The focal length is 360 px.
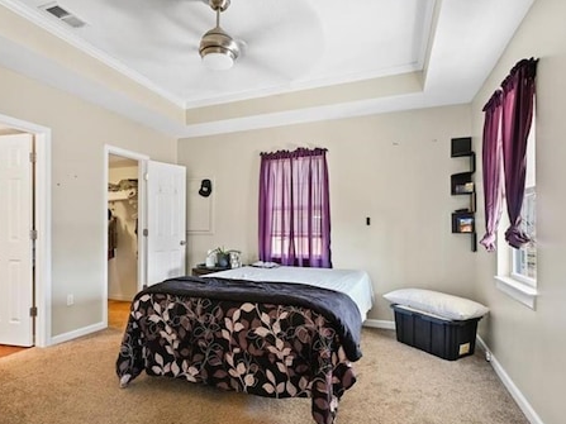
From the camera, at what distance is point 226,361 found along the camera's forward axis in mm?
2298

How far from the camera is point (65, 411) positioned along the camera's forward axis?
7.04 ft

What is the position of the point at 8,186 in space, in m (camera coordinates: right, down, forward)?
(-2.73, -0.25, 3.45)

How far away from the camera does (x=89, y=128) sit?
12.7 ft

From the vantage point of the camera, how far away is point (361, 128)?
14.5 feet

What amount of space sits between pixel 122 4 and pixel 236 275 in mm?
2487

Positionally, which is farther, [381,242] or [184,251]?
[184,251]

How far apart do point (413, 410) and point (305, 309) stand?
37.3 inches

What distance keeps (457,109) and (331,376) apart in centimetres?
331

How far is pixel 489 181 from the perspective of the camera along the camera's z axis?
2.98 m

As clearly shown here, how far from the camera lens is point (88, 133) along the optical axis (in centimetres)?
387

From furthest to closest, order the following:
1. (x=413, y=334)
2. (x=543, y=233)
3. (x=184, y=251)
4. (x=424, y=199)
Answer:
(x=184, y=251) > (x=424, y=199) > (x=413, y=334) > (x=543, y=233)

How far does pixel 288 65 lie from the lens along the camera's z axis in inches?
145

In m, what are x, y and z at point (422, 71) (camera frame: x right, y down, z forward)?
(1.37, -1.38, 3.66)

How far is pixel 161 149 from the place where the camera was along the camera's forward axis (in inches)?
197

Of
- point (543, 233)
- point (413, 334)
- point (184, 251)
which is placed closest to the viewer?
point (543, 233)

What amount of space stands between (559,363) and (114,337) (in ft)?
12.1

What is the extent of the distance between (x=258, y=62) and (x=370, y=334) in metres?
3.06

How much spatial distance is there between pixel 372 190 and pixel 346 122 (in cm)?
91

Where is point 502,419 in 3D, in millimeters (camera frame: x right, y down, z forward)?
(1310, 1250, 2151)

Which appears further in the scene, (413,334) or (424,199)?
(424,199)

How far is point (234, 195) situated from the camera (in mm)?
4990
